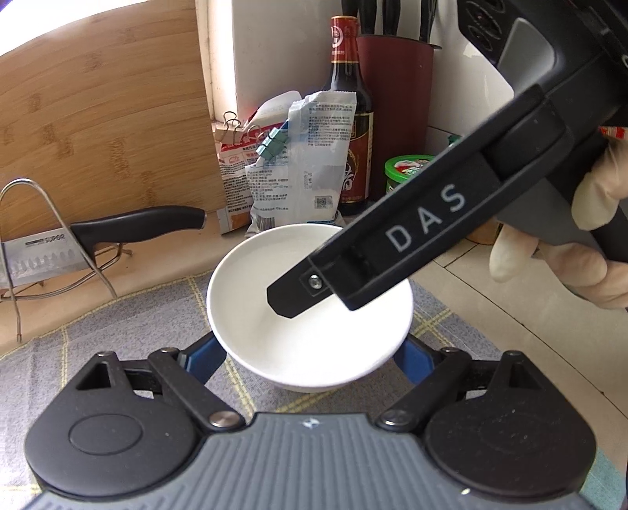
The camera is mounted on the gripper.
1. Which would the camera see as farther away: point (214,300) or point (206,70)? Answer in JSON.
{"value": "point (206,70)"}
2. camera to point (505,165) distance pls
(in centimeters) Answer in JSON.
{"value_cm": 5.4}
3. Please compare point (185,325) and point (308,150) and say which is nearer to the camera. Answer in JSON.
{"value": "point (185,325)"}
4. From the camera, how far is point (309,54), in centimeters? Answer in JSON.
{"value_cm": 31.8}
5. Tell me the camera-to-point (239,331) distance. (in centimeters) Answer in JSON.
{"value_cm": 14.6}
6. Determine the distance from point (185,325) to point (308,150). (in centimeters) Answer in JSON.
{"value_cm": 20.3}
